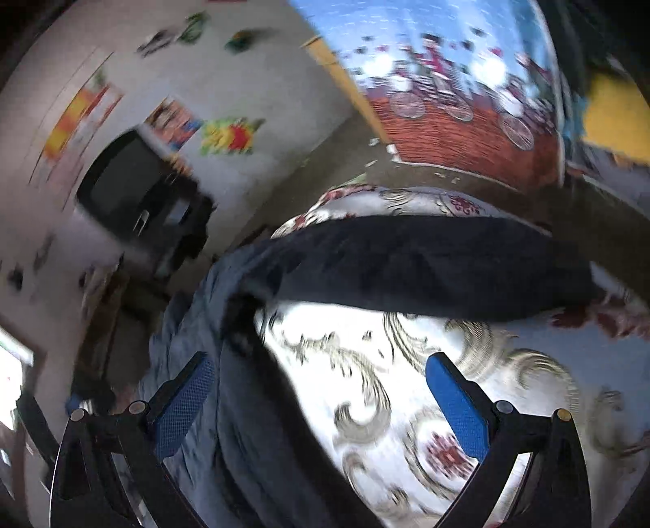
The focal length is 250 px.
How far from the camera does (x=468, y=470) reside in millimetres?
98

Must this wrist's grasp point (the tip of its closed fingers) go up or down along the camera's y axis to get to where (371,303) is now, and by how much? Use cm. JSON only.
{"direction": "up", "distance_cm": 2.3}

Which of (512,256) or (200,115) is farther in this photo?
(200,115)

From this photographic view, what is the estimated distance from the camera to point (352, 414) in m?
0.17

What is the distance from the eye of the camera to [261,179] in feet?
5.67

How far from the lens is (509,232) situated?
13.6cm

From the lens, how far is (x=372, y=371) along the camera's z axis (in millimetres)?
167

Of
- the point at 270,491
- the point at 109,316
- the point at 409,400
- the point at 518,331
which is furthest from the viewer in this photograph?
the point at 109,316

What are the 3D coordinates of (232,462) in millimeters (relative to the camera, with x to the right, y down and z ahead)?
(-98, 199, 211)

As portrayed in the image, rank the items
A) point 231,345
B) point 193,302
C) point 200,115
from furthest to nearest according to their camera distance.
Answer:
1. point 200,115
2. point 193,302
3. point 231,345

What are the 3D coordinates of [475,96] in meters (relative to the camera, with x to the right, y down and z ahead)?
(0.377, -0.454, 0.388)

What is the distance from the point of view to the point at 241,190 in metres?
1.71

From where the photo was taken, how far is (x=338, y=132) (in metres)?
1.68

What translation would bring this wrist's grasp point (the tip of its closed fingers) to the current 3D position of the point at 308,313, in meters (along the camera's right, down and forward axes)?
(-0.013, -0.008, 0.103)

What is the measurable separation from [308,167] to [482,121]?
1.38 m

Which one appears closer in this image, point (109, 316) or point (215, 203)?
point (109, 316)

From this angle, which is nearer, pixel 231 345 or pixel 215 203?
pixel 231 345

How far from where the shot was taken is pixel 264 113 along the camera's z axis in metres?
1.48

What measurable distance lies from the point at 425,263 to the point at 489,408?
10.0cm

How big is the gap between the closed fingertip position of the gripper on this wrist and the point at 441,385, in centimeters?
6.4

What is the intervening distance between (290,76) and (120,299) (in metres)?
1.95

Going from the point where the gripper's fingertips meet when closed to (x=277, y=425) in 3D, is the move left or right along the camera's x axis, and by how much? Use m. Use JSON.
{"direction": "left", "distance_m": 0.043}

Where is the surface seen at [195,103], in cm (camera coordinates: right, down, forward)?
(-86.0, -122.4, 121.7)

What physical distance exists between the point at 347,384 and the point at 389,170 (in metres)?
1.13

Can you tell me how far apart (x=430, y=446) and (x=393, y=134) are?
878 mm

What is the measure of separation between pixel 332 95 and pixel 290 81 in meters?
0.37

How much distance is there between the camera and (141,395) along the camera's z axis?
0.48 meters
